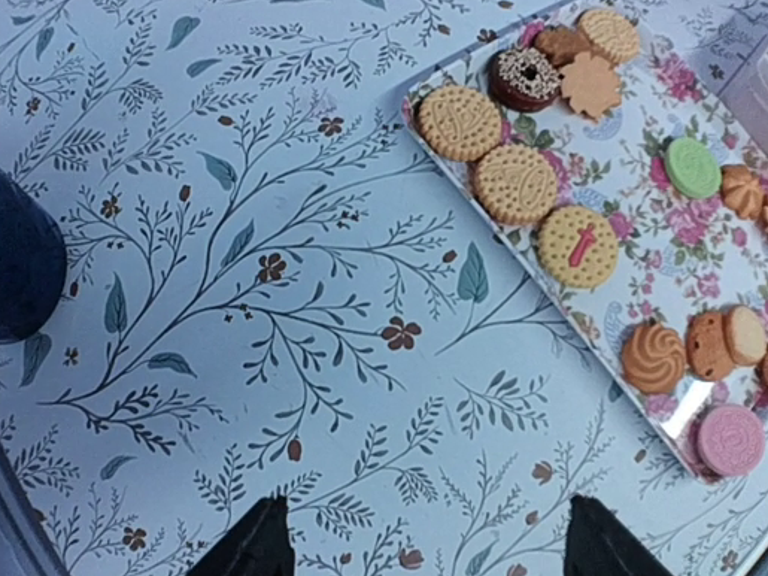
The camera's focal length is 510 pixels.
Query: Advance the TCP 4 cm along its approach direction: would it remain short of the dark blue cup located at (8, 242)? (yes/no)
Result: yes
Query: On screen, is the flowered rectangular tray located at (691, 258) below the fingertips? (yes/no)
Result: no
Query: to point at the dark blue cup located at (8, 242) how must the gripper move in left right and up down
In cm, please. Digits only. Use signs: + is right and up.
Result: [-19.1, 2.1]
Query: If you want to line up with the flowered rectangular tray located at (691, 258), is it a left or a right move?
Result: right
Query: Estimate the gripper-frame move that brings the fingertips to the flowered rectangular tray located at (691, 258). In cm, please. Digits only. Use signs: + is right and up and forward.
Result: [16.5, -3.3, 20.3]
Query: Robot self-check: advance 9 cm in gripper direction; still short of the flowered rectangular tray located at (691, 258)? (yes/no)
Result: yes
